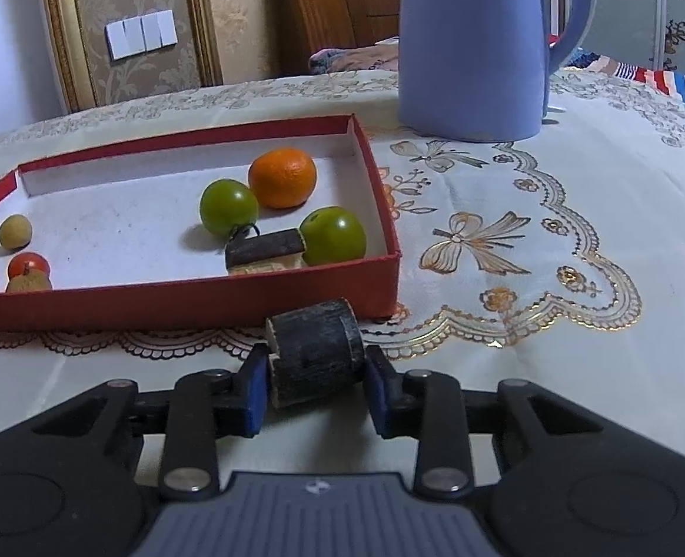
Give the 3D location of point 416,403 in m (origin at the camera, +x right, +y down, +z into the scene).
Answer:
(0.017, 0.029, 0.098)

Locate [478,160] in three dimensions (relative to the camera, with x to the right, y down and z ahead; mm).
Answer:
(109, -92, 326)

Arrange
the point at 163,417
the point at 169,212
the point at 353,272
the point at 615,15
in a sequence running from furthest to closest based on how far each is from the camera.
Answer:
the point at 615,15
the point at 169,212
the point at 353,272
the point at 163,417

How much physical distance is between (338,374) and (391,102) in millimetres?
408

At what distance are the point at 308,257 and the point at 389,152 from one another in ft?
0.583

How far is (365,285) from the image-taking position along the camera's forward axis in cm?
18.4

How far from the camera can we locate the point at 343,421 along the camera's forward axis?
15.7 centimetres

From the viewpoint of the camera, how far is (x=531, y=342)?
0.580 ft

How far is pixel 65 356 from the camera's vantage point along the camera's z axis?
185 mm

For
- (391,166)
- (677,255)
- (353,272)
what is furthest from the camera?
(391,166)

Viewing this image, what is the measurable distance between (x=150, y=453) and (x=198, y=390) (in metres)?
0.068

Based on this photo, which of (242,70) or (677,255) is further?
(242,70)

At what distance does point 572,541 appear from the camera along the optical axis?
0.043 m

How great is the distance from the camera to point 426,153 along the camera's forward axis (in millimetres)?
340

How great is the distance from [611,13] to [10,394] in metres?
3.745

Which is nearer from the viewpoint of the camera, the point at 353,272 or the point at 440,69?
the point at 353,272

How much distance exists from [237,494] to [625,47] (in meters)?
3.683

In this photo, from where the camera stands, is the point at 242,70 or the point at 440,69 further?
the point at 242,70

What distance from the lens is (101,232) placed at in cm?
27.3

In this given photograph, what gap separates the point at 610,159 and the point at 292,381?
0.347 meters

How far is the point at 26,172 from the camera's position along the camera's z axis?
1.044 feet

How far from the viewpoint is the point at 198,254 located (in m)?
0.244

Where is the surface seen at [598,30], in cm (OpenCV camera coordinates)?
(202.9, -185.0, 256.0)
